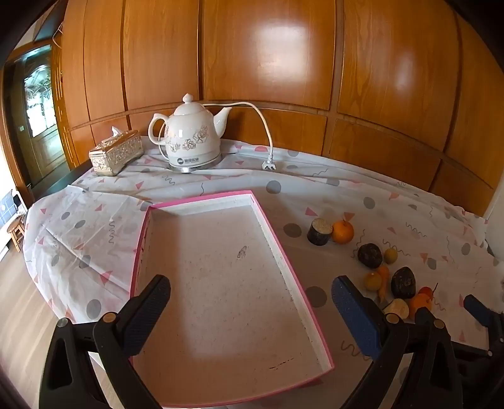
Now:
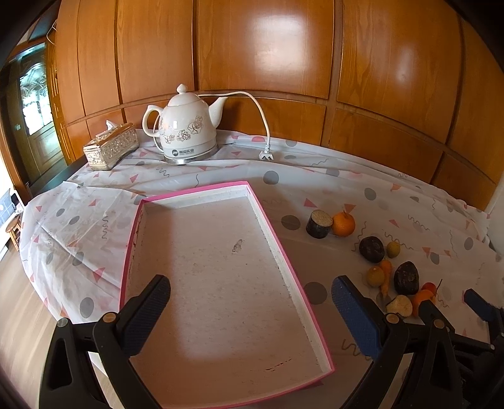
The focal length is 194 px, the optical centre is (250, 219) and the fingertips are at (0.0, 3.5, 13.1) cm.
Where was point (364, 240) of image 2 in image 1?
[362, 247]
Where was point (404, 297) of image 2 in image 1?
[401, 301]
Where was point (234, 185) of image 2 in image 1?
[238, 194]
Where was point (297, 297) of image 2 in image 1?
[298, 300]
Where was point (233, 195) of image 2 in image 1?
[238, 203]
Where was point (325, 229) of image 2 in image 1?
[325, 237]
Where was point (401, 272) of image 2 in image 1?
[398, 277]
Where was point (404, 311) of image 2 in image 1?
[401, 314]
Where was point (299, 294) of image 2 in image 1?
[300, 298]
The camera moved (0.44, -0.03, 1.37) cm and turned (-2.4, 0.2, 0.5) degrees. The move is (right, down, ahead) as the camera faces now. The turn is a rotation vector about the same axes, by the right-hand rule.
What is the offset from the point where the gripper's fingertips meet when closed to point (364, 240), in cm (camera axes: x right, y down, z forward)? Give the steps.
In image 1: (362, 247)
Lens distortion: too large to triangulate
Estimated depth ≈ 25.0 cm
Right of the camera ≈ 16.9 cm
Down from the camera ≈ 3.2 cm
From the fingertips = (right, down, depth) - fingertips = (16.9, 3.2, 25.0) - (0.0, 3.5, 13.1) = (16.9, -0.3, 11.9) cm
Is that point where the fingertips would close? no
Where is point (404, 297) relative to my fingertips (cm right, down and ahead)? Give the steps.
In image 1: (401, 301)
Lens distortion: too large to triangulate
Estimated depth ≈ 17.1 cm
Right of the camera ≈ 19.4 cm
Down from the camera ≈ 9.9 cm
From the fingertips = (right, down, depth) - fingertips = (19.4, 9.9, 17.1) - (0.0, 3.5, 13.1) = (19.4, 6.4, 4.0) cm
Is that point where the fingertips would close? no
